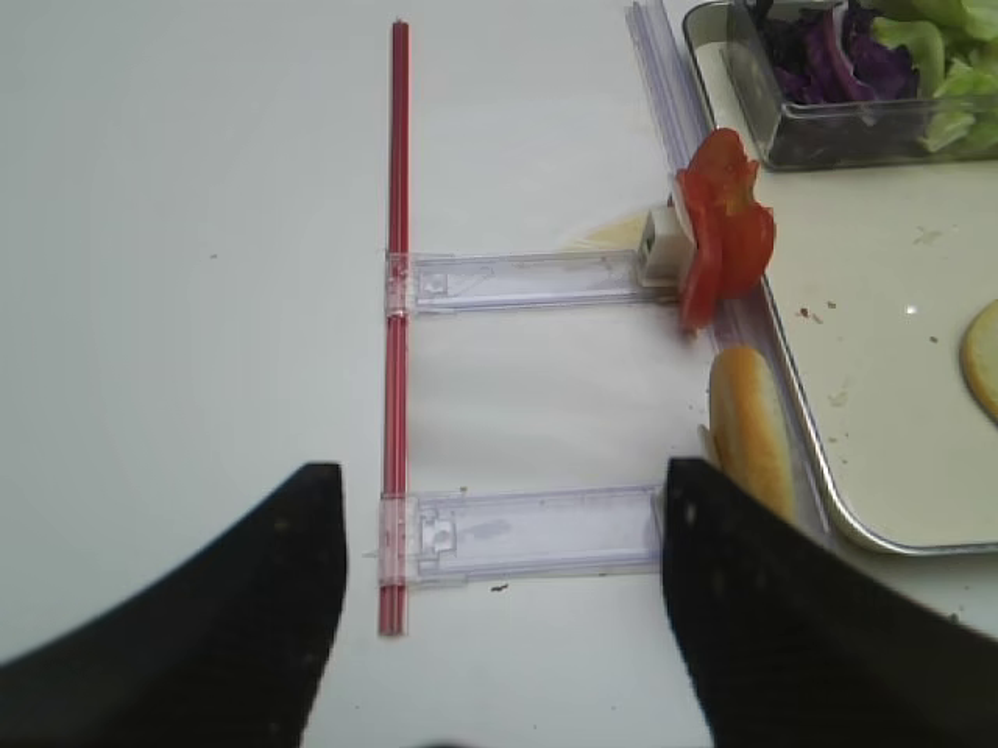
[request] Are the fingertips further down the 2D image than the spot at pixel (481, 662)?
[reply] no
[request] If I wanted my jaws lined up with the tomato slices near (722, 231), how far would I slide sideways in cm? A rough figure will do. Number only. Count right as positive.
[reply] 11
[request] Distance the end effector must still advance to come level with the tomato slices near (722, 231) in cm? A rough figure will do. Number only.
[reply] 25
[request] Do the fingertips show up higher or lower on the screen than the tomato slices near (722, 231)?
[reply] lower
